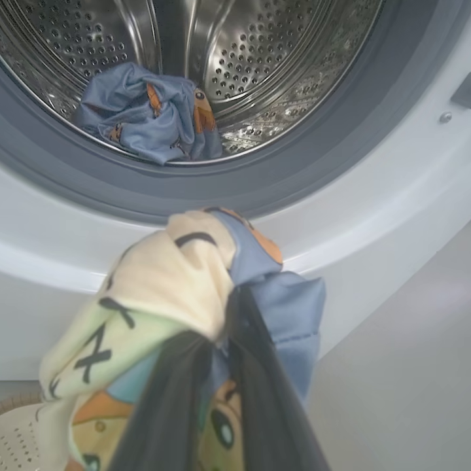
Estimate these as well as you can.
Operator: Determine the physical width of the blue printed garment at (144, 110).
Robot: about 7.8 cm
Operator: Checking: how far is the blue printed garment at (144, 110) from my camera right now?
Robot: about 29.7 cm
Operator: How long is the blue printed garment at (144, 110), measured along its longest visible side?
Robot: about 13.9 cm
